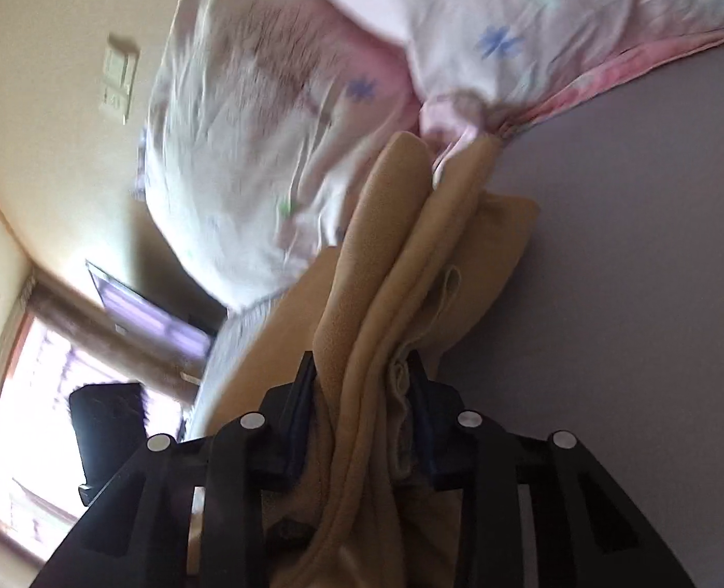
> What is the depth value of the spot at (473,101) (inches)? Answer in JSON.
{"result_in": 7.2}
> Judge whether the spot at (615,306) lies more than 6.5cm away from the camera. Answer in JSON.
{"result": true}
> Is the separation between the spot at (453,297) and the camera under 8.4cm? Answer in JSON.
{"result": false}
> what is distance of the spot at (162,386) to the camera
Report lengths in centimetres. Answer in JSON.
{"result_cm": 222.8}
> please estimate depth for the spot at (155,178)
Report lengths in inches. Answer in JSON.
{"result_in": 14.4}
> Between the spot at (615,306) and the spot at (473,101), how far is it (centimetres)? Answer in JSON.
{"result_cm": 16.1}
